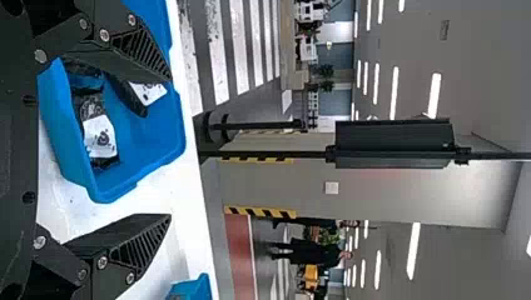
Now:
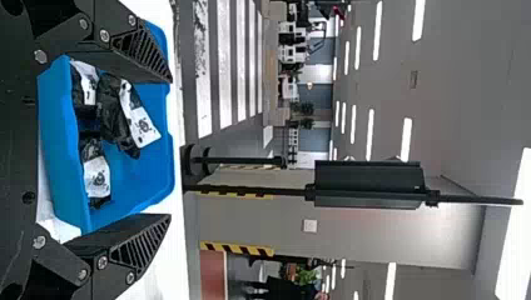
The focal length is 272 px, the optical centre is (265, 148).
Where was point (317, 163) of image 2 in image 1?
[337, 123]
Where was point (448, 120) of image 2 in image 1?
[483, 72]
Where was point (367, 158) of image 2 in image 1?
[391, 117]
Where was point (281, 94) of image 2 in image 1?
[299, 56]
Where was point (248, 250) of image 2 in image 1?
[271, 213]
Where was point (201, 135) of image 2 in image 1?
[218, 102]
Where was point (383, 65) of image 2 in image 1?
[409, 16]
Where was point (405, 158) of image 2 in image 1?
[432, 115]
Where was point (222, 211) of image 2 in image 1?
[243, 177]
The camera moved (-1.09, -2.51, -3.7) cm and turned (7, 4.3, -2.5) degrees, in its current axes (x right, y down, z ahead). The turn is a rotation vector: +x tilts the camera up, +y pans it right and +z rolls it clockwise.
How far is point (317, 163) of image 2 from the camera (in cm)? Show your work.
Same point in image 1: (337, 123)
Lens distortion: small
Corrected for the turn = (337, 123) rotated by (-7, -4.3, 2.5) degrees = (316, 159)
Disparity in y = 159 - 163 = -4 px, too small to triangulate
Depth: about 189.2 cm
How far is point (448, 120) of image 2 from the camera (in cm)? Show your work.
Same point in image 1: (483, 72)
Lens distortion: small
Corrected for the turn = (483, 72) rotated by (-7, -4.3, 2.5) degrees = (449, 118)
Disparity in y = 118 - 120 = -2 px, too small to triangulate
Depth: about 306.1 cm
